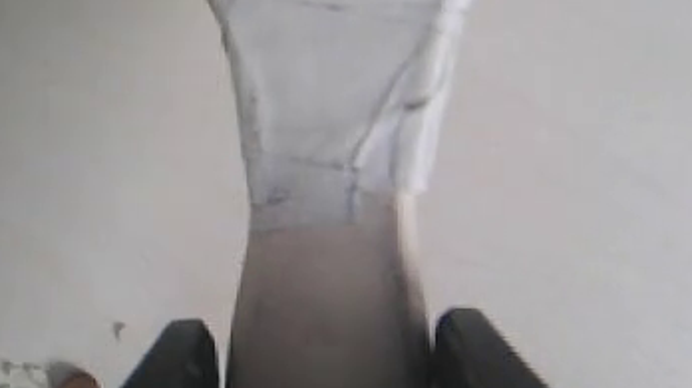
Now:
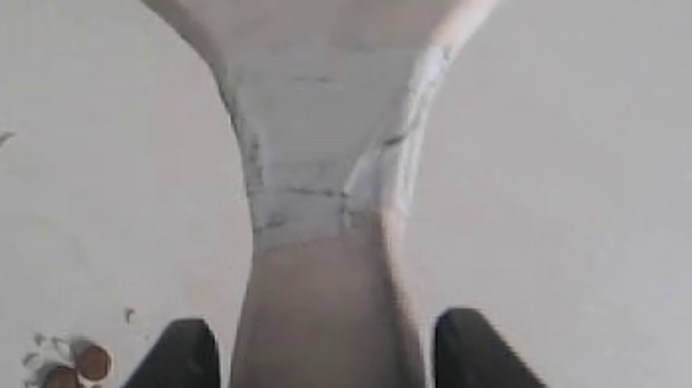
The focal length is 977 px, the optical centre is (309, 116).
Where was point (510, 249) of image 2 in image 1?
[600, 212]
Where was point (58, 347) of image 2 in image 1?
[32, 374]
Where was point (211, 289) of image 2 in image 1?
[218, 289]
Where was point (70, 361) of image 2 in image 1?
out of view
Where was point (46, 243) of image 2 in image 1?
[1, 247]
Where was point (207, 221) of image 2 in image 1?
[205, 205]
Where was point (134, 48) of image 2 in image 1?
out of view
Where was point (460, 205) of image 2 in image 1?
[532, 161]
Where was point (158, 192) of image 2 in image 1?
[137, 172]
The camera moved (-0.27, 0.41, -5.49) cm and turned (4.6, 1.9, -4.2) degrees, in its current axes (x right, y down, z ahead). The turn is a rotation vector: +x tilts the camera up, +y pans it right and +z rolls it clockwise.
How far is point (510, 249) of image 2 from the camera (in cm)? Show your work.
Match in image 1: (600, 212)
Lens distortion: small
Corrected for the turn = (600, 212) rotated by (-4.6, -1.9, 4.2) degrees = (558, 311)
Disparity in y = 311 - 249 = 62 px
Pixels from centre = 311 - 116 = 195 px
Depth = (focal length · move down - pixels from centre · move ahead) / disparity = (977 · 0.41 - 195 · (-5.49)) / 62 = (400.57 - (-1070.55)) / 62 = 1471.12 / 62 = 23.7 cm
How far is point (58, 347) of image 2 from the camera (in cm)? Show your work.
Match in image 1: (32, 374)
Lens distortion: small
Corrected for the turn = (32, 374) rotated by (-4.6, -1.9, 4.2) degrees = (-32, 440)
Disparity in y = 440 - 347 = 93 px
Pixels from centre = 440 - 116 = 324 px
Depth = (focal length · move down - pixels from centre · move ahead) / disparity = (977 · 0.41 - 324 · (-5.49)) / 93 = (400.57 - (-1778.76)) / 93 = 2179.33 / 93 = 23.4 cm
